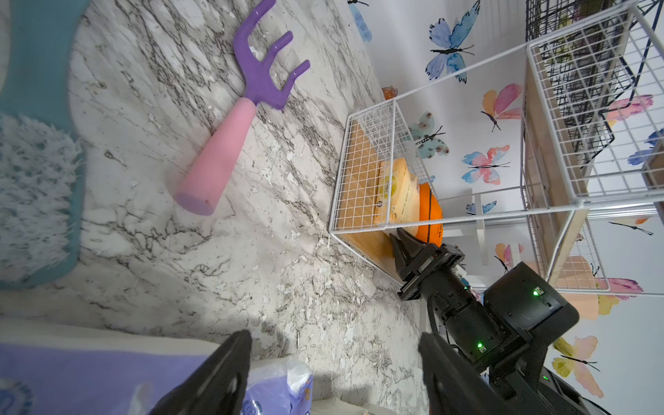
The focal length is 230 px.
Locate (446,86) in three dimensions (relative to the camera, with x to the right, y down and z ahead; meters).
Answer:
(0.260, -0.271, 0.541)

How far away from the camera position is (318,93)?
1.056ft

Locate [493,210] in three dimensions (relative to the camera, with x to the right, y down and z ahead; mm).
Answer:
(554, -4, 813)

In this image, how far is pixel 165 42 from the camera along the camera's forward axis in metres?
0.17

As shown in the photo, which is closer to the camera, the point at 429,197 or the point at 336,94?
the point at 336,94

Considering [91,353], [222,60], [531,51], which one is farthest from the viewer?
[531,51]

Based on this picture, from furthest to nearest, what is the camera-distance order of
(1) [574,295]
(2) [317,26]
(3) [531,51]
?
(1) [574,295]
(2) [317,26]
(3) [531,51]

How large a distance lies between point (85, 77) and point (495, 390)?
40.2cm

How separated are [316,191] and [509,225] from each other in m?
0.80

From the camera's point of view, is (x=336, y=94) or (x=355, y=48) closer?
(x=336, y=94)

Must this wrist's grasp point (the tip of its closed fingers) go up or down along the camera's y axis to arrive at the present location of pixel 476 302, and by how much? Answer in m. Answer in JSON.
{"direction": "down", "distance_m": 0.052}

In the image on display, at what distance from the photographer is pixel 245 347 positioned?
92 millimetres

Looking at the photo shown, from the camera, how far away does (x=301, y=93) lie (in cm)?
29.1

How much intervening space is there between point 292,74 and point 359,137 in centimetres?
14.7

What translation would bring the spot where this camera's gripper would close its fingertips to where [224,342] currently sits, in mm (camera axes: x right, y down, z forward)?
(-40, -6, -11)

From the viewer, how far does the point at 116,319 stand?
132 mm

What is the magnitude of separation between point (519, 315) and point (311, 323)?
0.736 ft

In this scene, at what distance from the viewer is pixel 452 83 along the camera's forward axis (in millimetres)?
532

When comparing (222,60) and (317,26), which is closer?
(222,60)

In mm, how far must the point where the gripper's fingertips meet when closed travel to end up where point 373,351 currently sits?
335

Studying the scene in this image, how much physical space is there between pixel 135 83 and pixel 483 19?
55.9cm

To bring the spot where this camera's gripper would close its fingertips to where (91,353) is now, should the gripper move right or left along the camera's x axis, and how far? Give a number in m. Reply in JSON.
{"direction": "left", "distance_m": 0.091}

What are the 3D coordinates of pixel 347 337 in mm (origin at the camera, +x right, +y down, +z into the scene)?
(18, 164, 323)

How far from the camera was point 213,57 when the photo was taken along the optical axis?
0.20m

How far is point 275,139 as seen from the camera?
0.25 metres

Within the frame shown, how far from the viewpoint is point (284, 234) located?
0.24 meters

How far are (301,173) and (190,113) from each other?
4.90 inches
